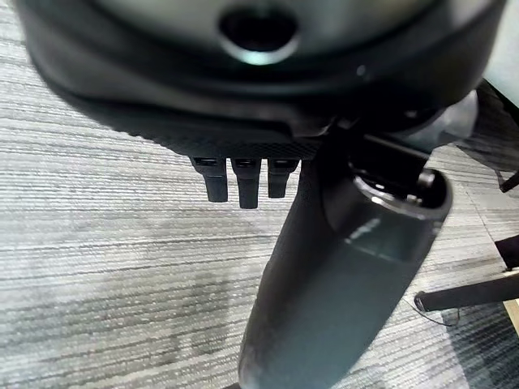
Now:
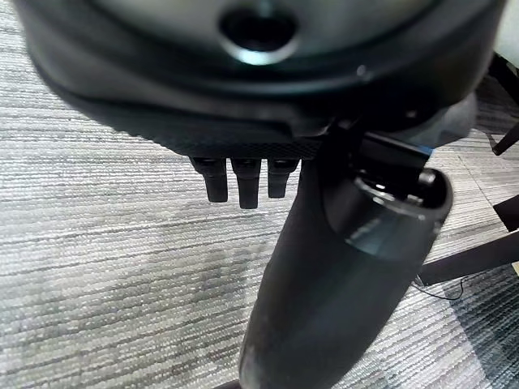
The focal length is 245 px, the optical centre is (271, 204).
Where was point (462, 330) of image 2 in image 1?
[455, 354]
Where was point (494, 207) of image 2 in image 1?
[495, 242]
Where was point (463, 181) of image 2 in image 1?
[469, 216]
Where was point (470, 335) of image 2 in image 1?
[462, 359]
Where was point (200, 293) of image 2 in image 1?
[239, 300]
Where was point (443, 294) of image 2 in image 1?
[442, 320]
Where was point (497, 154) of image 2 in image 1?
[503, 191]
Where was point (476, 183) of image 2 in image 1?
[481, 219]
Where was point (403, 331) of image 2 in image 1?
[403, 350]
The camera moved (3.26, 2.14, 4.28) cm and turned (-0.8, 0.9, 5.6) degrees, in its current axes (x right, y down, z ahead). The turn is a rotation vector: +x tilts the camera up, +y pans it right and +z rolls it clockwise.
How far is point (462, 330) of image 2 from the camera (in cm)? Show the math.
Match in image 1: (455, 354)
Lens distortion: small
Corrected for the turn = (455, 354) rotated by (0.8, -0.9, -5.6) degrees = (461, 330)
Parallax in x = 461 - 462 = -1 px, too small to triangulate
Depth ≈ 29.4 cm
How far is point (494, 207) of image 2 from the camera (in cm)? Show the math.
Match in image 1: (495, 242)
Lens distortion: small
Corrected for the turn = (495, 242) rotated by (0.8, -0.9, -5.6) degrees = (490, 217)
Parallax in y = 217 - 207 = 10 px
Pixels from centre = 217 - 204 = 13 px
Depth = (focal length × move down - pixels from centre × move ahead) / parallax = (245 × 2.14 - 13 × 4.28) / 10 = (524.3 - 55.64) / 10 = 468.66 / 10 = 46.9 cm
